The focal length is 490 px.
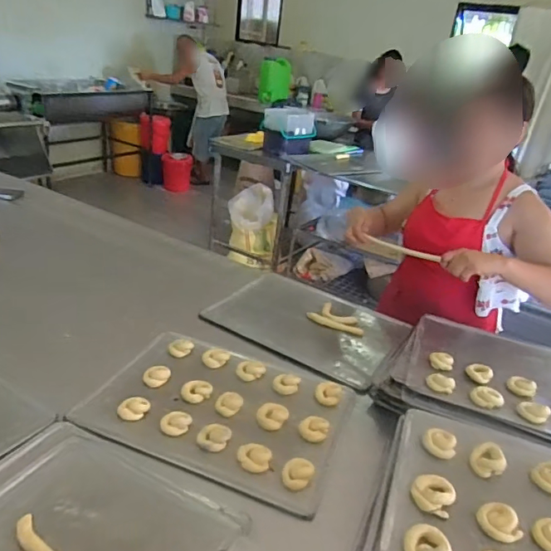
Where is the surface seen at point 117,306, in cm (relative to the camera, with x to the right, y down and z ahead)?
(-41.8, 8.2, 129.5)

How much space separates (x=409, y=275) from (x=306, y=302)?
339 mm

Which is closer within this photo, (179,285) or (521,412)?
(521,412)

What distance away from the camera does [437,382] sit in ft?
3.121

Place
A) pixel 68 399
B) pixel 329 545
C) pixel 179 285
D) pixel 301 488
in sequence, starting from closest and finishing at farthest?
pixel 329 545
pixel 301 488
pixel 68 399
pixel 179 285

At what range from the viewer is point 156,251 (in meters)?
1.604

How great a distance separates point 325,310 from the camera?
1.298 metres

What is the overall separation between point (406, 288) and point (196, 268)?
2.132ft

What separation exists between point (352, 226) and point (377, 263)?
1538 millimetres

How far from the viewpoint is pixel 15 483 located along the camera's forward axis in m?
0.703

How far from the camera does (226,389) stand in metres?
0.971

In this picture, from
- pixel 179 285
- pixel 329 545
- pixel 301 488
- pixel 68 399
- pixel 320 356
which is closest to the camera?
pixel 329 545

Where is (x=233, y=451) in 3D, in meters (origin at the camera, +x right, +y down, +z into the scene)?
(-0.071, 0.299, 0.833)

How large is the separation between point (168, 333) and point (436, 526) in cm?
71.4

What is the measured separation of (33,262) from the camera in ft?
4.730

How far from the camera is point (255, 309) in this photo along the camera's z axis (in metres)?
1.250

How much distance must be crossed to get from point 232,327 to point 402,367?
0.411m

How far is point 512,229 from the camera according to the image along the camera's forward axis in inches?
48.47

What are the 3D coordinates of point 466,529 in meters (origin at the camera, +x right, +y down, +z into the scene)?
(0.261, 0.347, 0.668)

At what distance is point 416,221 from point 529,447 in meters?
0.713

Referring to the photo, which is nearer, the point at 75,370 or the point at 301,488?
the point at 301,488

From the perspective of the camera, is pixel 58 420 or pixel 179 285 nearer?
pixel 58 420

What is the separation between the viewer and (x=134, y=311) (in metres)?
1.283
